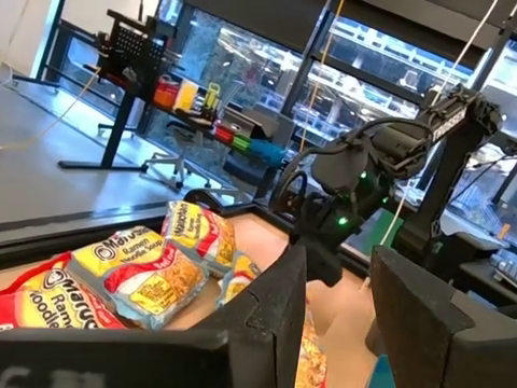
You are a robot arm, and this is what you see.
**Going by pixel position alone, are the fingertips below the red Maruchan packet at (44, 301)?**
no

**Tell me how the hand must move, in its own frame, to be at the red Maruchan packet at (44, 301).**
left by 8.1 inches, down by 4.2 inches, forward by 4.7 inches

